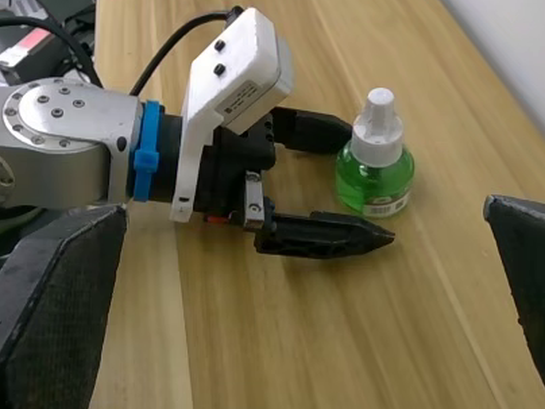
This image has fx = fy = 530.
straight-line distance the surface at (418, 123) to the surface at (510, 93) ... 74mm
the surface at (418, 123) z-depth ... 350mm
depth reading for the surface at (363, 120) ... 278mm
